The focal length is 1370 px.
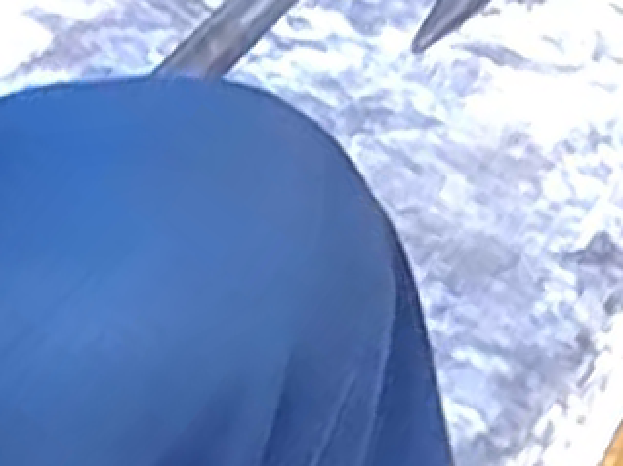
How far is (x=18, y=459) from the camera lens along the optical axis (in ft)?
1.320

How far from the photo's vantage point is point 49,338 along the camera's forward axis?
1.263 feet

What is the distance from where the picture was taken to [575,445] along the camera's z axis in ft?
2.870

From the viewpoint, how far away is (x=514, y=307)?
952 millimetres

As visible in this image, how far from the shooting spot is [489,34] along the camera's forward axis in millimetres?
1200

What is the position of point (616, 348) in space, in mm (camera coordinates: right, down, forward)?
(207, 79, 920)

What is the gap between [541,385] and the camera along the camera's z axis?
899 mm

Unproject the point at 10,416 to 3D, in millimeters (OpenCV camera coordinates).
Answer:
(-83, 50, 396)

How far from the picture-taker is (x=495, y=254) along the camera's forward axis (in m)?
0.995

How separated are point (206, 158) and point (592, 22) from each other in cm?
86.3

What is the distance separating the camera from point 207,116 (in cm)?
39.8

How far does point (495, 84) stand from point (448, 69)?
0.148 feet

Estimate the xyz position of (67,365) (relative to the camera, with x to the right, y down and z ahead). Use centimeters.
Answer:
(-6.7, 3.6, 38.9)

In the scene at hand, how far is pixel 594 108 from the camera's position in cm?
110.8
